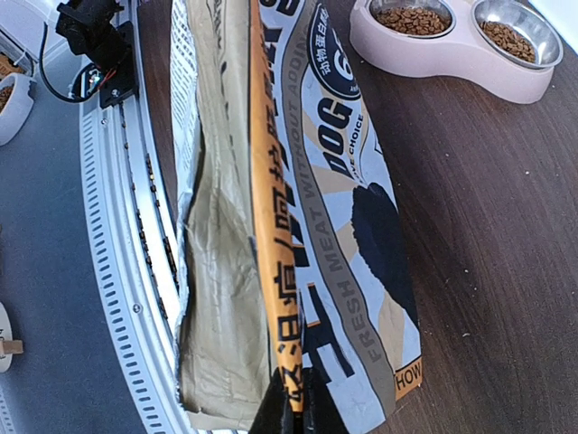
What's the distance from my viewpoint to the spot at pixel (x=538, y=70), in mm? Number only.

270

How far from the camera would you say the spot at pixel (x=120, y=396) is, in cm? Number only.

28.7

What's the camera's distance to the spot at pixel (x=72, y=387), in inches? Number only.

11.6

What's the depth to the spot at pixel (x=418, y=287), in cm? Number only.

28.5

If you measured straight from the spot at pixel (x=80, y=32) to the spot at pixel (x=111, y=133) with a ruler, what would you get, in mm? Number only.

155

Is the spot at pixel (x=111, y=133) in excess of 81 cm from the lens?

No

